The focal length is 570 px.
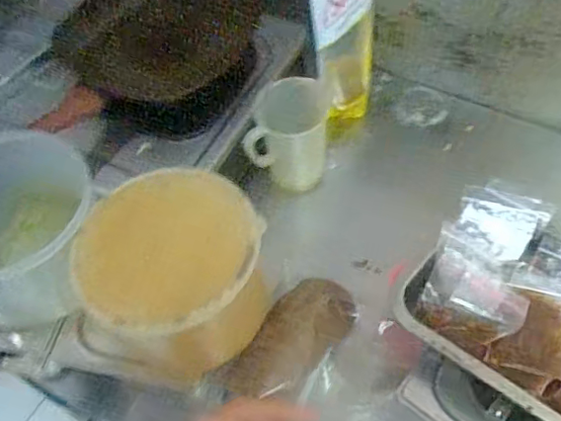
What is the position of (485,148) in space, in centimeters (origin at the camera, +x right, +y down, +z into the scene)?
(31.0, -9.3, 88.1)

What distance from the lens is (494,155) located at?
34.61 inches

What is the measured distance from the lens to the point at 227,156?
77.9cm

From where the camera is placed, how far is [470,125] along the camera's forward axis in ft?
2.870

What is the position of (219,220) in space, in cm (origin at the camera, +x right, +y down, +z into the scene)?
(-5.6, 1.0, 53.0)

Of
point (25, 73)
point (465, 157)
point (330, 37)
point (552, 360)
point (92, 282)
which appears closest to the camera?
point (92, 282)

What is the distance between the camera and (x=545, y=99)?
2.640 feet

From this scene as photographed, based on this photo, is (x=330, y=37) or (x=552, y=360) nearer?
(x=552, y=360)

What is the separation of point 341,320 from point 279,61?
358 millimetres

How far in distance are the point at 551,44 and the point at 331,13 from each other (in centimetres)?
29.1

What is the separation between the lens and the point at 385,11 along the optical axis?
0.809 m

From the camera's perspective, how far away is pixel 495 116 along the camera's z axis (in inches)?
33.79

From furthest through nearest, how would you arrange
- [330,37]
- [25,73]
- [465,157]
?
[465,157]
[25,73]
[330,37]

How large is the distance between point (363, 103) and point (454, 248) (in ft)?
1.165

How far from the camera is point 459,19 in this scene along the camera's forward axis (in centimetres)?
78.8

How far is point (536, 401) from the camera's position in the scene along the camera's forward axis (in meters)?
0.503

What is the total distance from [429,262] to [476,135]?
367 mm

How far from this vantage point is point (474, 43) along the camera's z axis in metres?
0.801

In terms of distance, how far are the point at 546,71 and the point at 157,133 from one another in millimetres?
521

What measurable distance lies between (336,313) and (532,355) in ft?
0.715

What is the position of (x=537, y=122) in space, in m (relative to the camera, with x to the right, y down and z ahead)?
(0.368, -0.126, 0.834)

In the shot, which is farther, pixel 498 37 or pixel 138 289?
pixel 498 37

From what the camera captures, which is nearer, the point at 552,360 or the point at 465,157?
the point at 552,360
